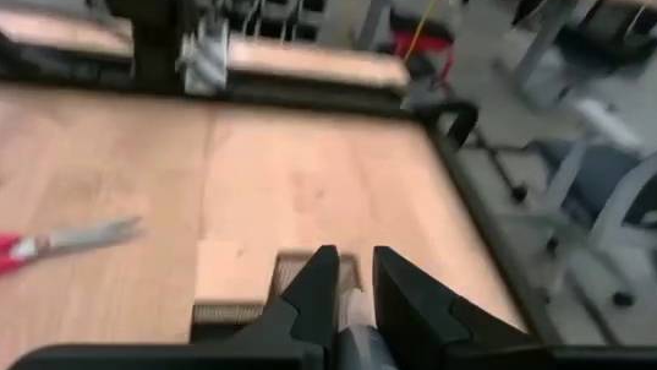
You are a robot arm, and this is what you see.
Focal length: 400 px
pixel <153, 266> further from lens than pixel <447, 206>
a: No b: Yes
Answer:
a
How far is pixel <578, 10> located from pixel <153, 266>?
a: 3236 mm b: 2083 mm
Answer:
a
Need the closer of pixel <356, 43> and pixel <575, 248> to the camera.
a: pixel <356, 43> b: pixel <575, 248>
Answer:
b
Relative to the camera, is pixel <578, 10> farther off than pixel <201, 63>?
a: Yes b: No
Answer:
a
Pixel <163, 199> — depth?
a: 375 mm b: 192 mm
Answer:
a
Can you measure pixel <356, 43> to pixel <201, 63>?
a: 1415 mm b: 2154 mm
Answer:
b
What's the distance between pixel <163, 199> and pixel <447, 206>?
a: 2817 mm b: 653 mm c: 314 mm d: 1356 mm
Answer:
c
